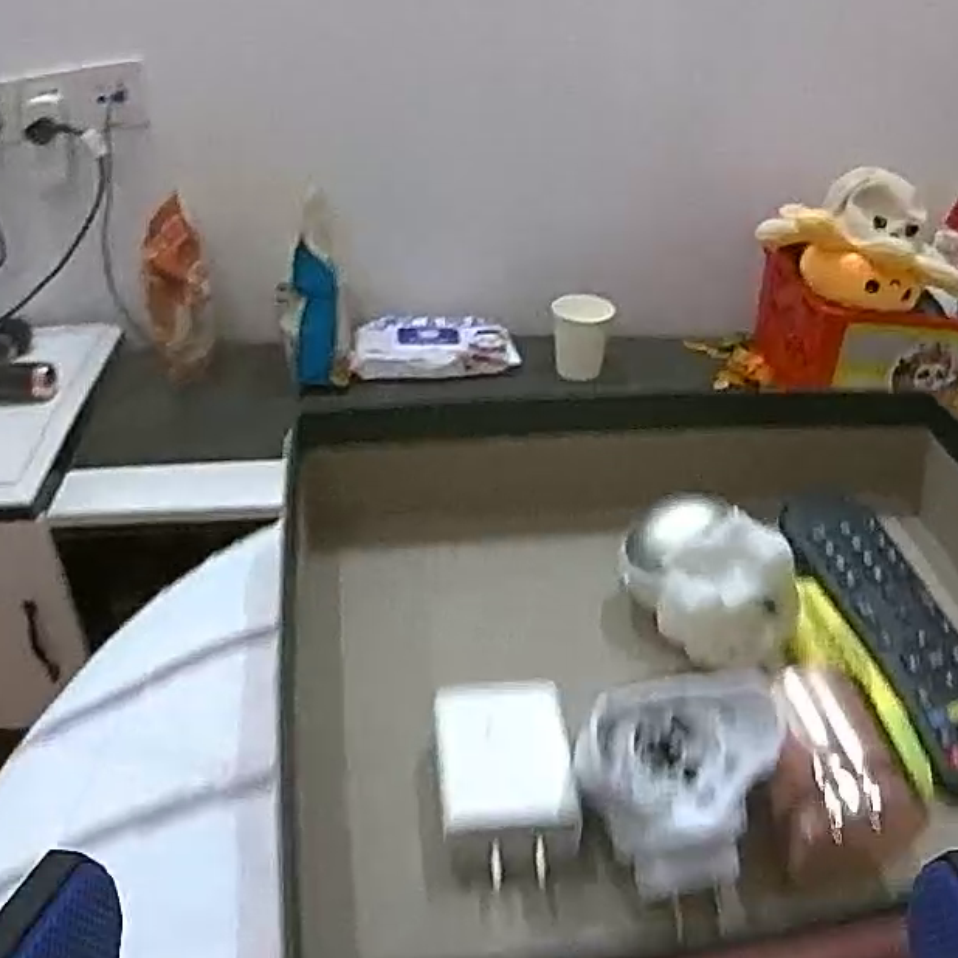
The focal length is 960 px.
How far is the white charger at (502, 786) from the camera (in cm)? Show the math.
Physical size ≈ 3.8 cm
Edges: (440, 792), (574, 781)
Size in pixels = √((574 - 440)² + (792 - 781)²) = 134 px
Depth = focal length × physical size / size in pixels = 960 × 3.8 / 134 = 27.2 cm
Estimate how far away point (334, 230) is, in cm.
110.4
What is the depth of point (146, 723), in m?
0.306
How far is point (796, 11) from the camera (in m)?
0.964
